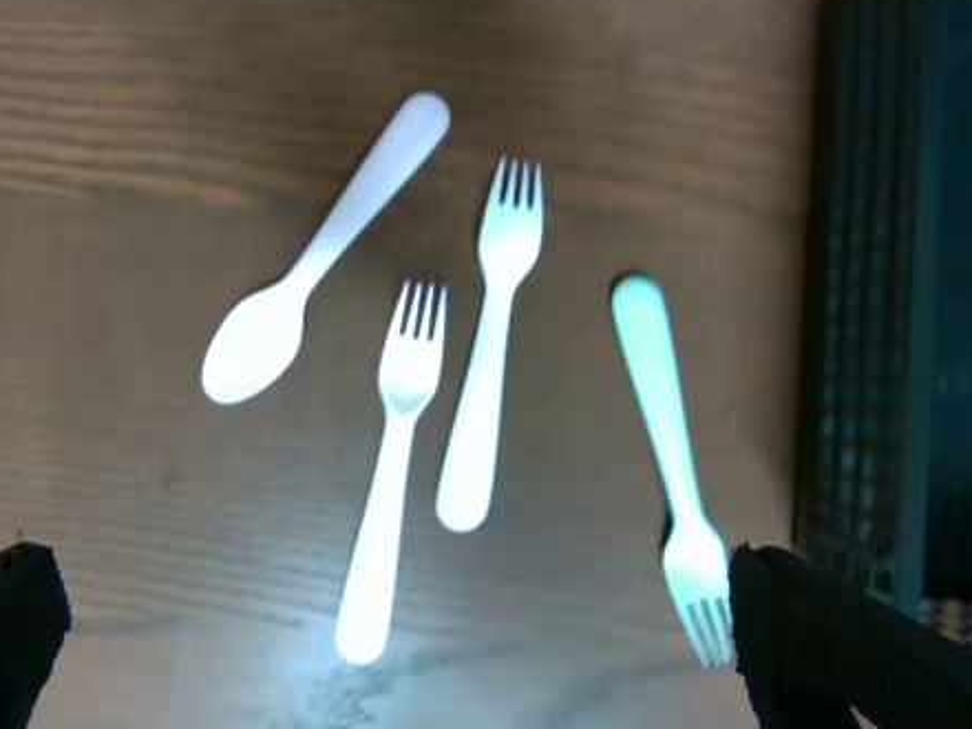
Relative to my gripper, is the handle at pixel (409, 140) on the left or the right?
right
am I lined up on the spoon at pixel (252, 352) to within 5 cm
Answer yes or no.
No
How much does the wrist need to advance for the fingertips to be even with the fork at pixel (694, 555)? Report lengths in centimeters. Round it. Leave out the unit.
16
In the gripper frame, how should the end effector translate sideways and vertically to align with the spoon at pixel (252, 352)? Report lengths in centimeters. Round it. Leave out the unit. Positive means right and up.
[-6, -7]
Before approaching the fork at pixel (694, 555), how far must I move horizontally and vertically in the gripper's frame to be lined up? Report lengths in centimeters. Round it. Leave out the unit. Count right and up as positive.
[13, -14]
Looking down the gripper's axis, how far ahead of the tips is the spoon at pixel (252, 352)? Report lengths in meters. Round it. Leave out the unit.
0.20
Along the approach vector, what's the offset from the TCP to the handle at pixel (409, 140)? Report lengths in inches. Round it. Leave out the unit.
10
